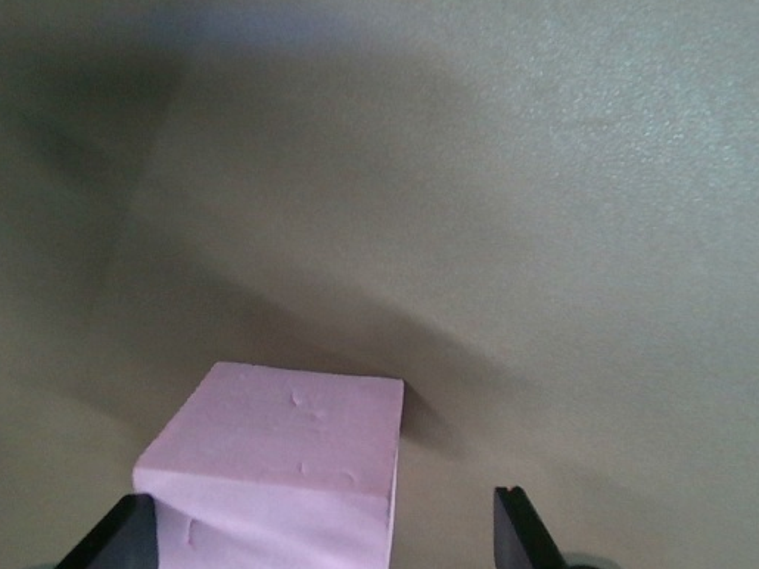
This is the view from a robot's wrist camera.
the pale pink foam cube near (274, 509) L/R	Left.
